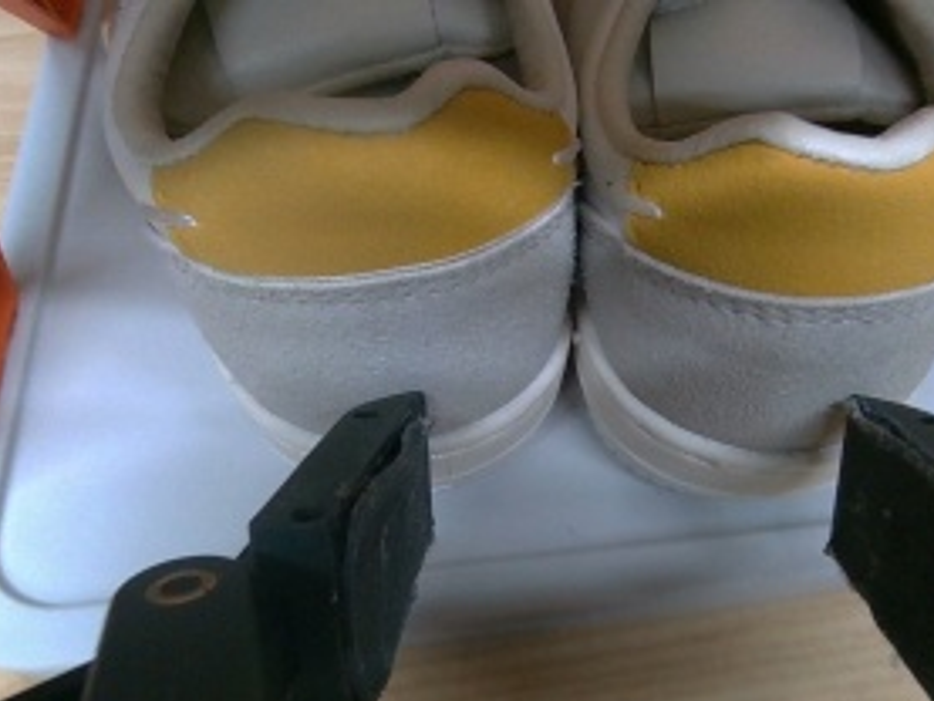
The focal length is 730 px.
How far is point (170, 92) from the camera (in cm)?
9.6
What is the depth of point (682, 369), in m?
0.092
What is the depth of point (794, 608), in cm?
13.4
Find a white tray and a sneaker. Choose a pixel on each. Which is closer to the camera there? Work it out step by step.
White tray: at (133, 470), depth ≈ 12.7 cm
Sneaker: at (342, 139), depth ≈ 7.8 cm
Compare the depths: 7.8 < 12.7
Closer to the camera: sneaker
